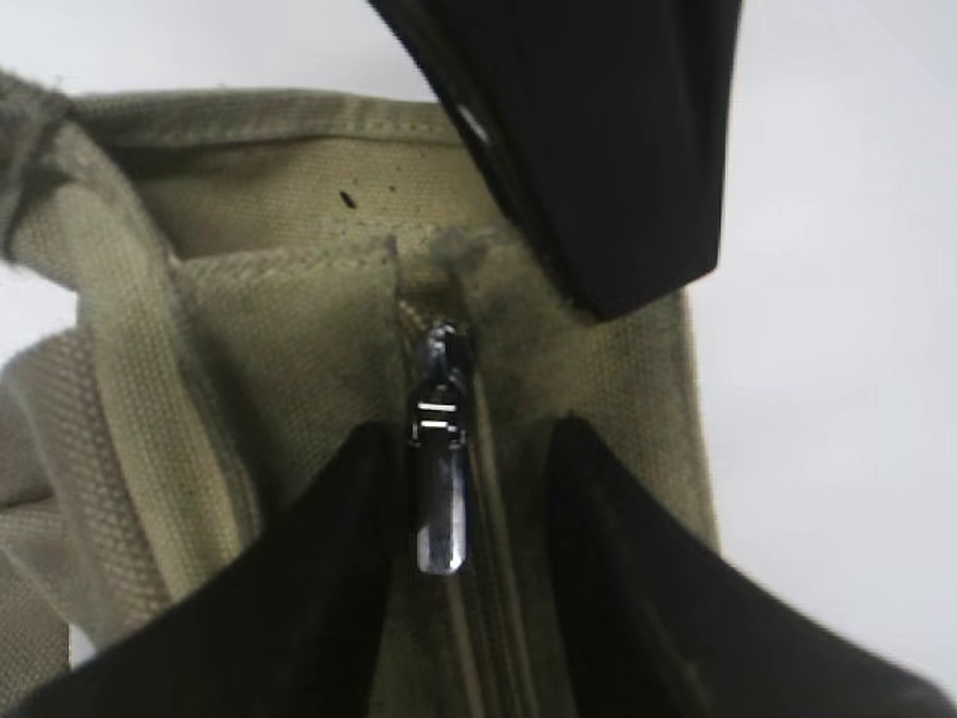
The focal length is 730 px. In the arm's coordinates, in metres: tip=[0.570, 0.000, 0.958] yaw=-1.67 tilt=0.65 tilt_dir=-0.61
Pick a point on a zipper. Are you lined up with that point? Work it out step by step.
Zipper: pixel (441, 501)
Going straight down, the gripper lands at: (474, 486)
Gap right in the image: about -0.008 m
Gap up in the image: about -0.001 m
Image right, in the arm's axes = (cos(yaw), sin(yaw)) = (cos(-1.67), sin(-1.67)) = (-0.099, -0.995)
Image up, in the arm's axes = (-sin(yaw), cos(yaw)) = (0.995, -0.099)
Move = gap right * image right + gap up * image up = -0.008 * (-0.099, -0.995) + (-0.001) * (0.995, -0.099) = (0.000, 0.008) m
New position = tip + move = (0.570, 0.000) + (0.000, 0.008) = (0.570, 0.008) m
Length of the move = sqrt(0.000^2 + 0.008^2) = 0.008 m
Lined up (within 0.02 m)? 0.008 < 0.02, so yes
